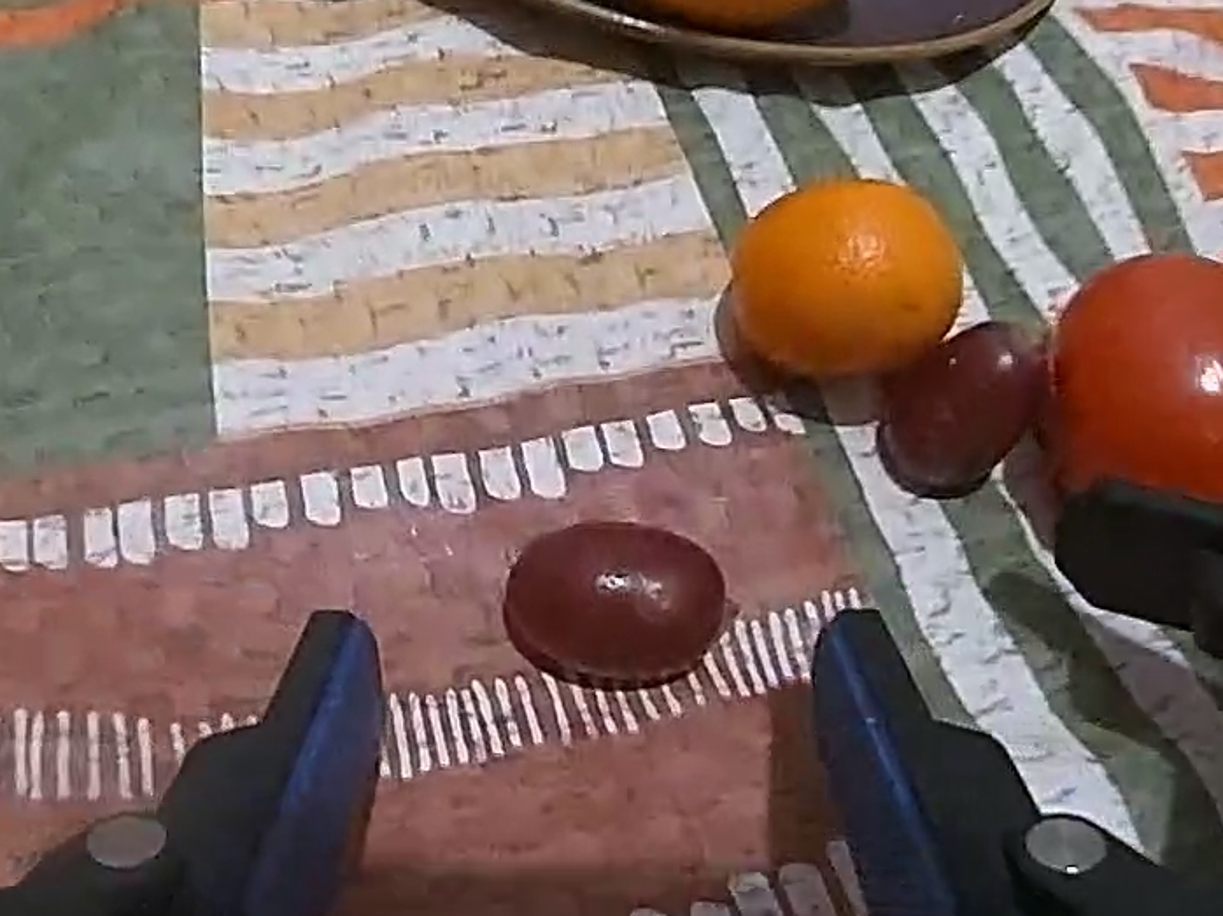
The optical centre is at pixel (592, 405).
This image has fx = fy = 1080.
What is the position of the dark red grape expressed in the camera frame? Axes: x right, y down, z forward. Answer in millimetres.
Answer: (1, 30, 130)
